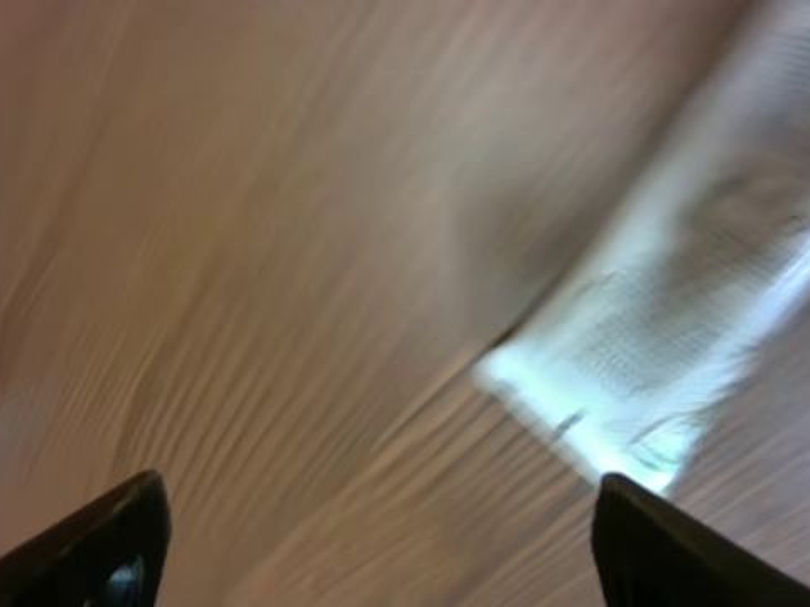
1. What is the depth gap between the gripper fingertips and the white Pantene tube near (782, 169), along the approach direction only (millimeters)?
roughly 97 millimetres
2. Sideways and up-down adjustment to point the claw at the white Pantene tube near (782, 169) (millimeters)?
right 123 millimetres, then up 39 millimetres
